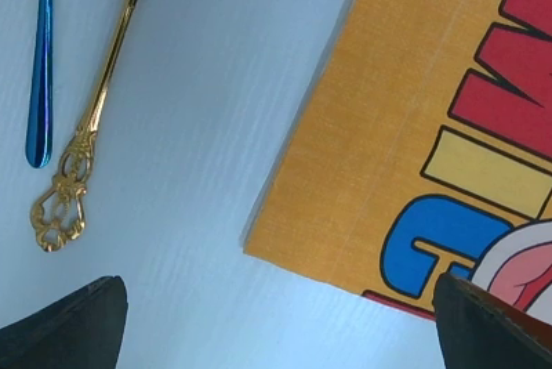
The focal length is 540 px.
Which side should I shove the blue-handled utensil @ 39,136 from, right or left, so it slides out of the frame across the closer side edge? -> right
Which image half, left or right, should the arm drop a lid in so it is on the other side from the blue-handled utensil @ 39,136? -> right
